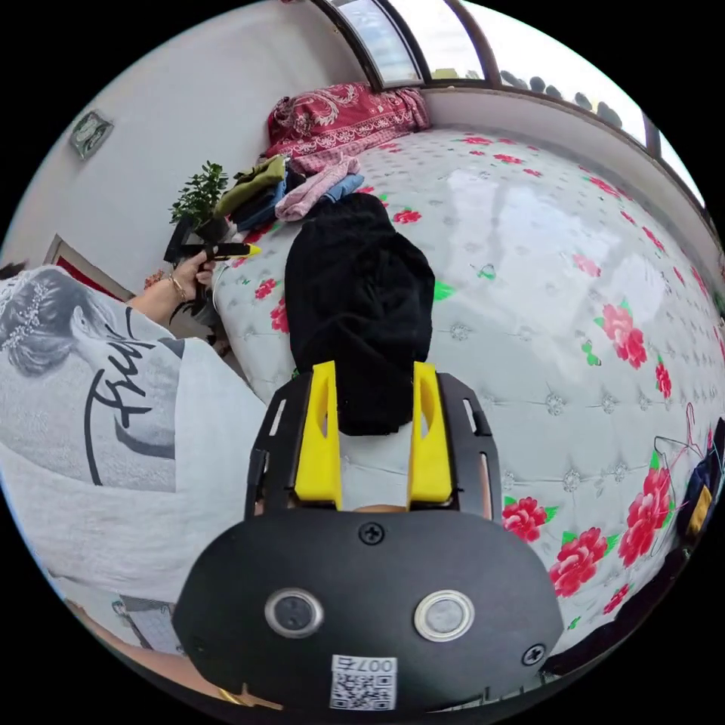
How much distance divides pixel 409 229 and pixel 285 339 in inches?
17.15

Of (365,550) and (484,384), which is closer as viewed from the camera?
(365,550)

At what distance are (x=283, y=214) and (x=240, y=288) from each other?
0.353 metres

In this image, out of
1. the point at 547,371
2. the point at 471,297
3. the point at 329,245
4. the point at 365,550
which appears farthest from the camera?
the point at 329,245

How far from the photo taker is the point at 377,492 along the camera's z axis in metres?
0.299

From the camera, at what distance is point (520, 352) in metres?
0.306

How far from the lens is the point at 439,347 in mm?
357

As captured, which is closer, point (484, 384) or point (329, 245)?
point (484, 384)

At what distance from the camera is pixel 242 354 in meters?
0.506

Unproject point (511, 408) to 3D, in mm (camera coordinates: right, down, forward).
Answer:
(241, 62, 285)

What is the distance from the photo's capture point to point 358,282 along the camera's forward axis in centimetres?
41.3

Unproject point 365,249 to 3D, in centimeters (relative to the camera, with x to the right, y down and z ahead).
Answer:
(1.2, -27.6, 44.5)

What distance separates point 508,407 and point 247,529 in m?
0.362

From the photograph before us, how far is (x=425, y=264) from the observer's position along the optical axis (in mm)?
407

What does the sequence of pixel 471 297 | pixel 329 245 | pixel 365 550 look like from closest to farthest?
pixel 365 550
pixel 471 297
pixel 329 245

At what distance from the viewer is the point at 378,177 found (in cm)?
70.9

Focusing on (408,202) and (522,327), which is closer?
(522,327)

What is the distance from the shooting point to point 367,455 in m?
0.327

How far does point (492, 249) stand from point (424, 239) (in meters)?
0.169

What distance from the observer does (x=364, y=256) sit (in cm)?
44.2

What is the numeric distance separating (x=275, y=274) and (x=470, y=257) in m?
0.554

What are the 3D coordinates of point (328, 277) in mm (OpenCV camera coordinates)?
(-71, -205, 446)

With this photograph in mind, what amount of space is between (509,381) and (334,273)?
408mm
